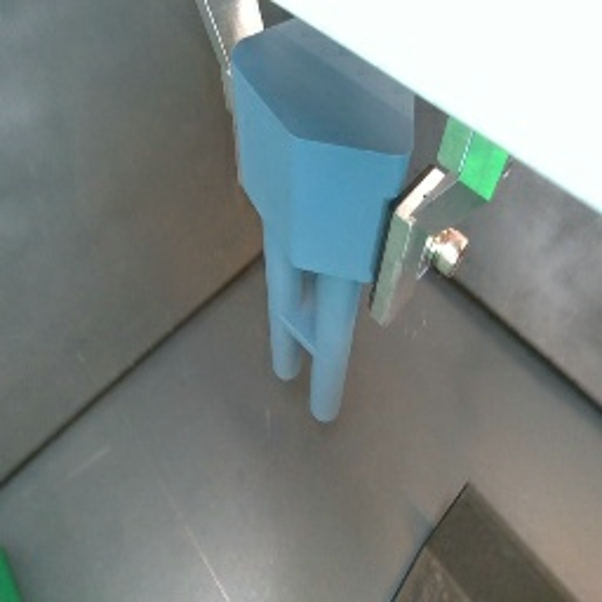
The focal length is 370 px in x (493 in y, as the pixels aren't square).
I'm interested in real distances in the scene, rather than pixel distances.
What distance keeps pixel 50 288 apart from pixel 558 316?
0.363 meters

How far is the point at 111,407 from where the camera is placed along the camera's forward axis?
268 millimetres

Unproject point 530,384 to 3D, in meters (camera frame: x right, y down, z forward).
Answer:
(0.181, 0.046, 0.279)

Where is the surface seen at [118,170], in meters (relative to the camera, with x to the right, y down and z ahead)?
(-0.126, -0.072, 0.262)

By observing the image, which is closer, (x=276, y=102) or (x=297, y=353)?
(x=276, y=102)

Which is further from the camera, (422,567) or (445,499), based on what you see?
(445,499)

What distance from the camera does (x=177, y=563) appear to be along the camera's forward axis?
22.4 cm

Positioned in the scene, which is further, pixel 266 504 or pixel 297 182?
pixel 266 504

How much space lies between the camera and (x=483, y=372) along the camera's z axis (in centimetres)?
28.3

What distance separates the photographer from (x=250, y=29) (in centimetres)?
15.0

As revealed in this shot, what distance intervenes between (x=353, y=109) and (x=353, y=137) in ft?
0.042

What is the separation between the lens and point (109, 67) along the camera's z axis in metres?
0.255

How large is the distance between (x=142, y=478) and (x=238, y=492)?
0.216 feet

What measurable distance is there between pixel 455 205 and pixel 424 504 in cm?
18.3

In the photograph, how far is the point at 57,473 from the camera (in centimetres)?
24.7

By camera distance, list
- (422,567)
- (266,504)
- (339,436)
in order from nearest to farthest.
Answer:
(422,567)
(266,504)
(339,436)

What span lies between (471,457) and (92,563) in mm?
252

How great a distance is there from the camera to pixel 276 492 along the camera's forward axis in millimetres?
243

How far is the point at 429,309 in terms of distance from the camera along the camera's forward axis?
310mm

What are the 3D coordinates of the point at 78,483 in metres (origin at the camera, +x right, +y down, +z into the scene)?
(-0.144, 0.090, 0.244)

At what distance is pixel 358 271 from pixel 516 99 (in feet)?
0.268

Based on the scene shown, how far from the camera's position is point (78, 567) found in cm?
22.2

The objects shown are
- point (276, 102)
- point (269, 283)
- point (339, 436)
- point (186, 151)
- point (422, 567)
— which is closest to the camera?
point (276, 102)
